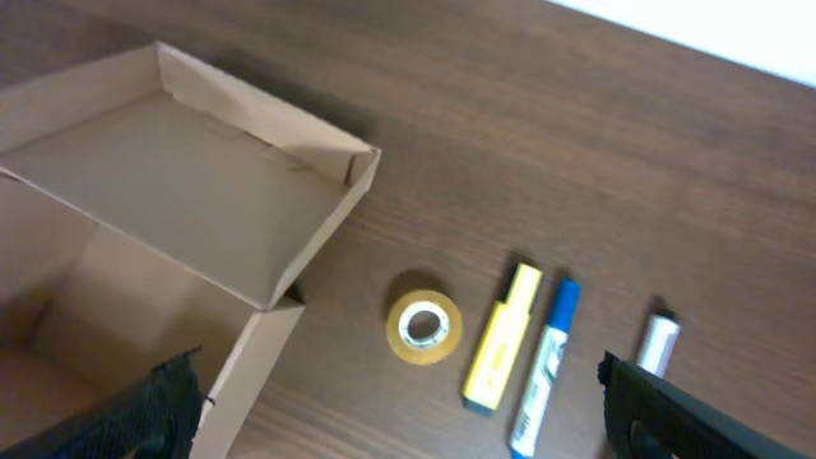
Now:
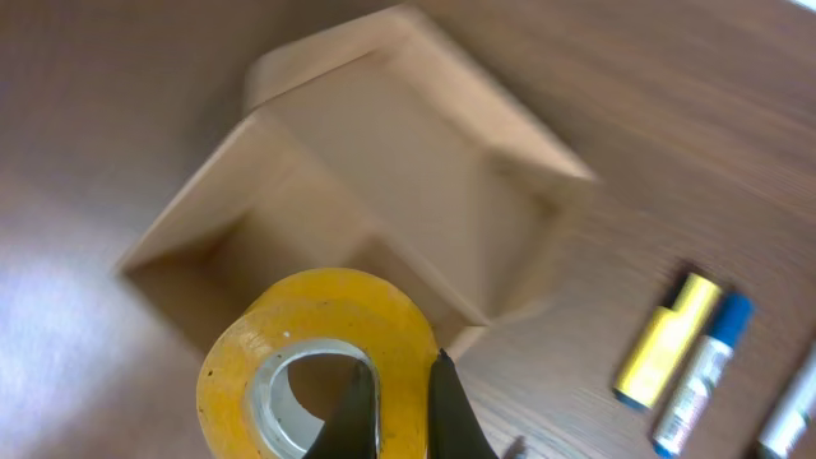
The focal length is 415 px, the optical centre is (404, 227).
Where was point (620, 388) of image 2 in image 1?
[466, 394]
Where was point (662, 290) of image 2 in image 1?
[496, 284]
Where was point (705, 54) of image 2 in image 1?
[502, 57]
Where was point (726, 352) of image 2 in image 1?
[562, 339]
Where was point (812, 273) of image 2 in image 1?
[634, 249]
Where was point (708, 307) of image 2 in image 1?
[543, 297]
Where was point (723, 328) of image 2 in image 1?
[558, 315]
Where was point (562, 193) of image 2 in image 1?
[385, 200]
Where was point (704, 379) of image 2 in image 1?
[543, 370]
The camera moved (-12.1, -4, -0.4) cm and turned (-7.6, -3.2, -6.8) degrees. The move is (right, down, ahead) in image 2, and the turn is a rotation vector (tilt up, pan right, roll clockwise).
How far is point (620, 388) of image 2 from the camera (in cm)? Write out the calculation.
Match in image 1: (466, 394)
Lens distortion: small
Corrected for the turn = (466, 394) rotated by (7.6, 3.2, 6.8) degrees = (470, 341)
Shift in x = 470 - 620 = -150 px
Pixels from centre = 470 - 404 = 66 px
Depth = (focal length * move right - pixels from centre * move ahead) / shift = (415 * (-12.1) - 66 * (-0.4)) / (-150) = (-5021.5 - (-26.4)) / (-150) = -4995.1 / (-150) = 33.3 cm
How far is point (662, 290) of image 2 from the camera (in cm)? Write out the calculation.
Match in image 1: (496, 284)
Lens distortion: small
Corrected for the turn = (496, 284) rotated by (7.6, 3.2, 6.8) degrees = (515, 241)
Shift in x = 515 - 662 = -147 px
Pixels from centre = 515 - 404 = 111 px
Depth = (focal length * move right - pixels from centre * move ahead) / shift = (415 * (-12.1) - 111 * (-0.4)) / (-147) = (-5021.5 - (-44.4)) / (-147) = -4977.1 / (-147) = 33.9 cm
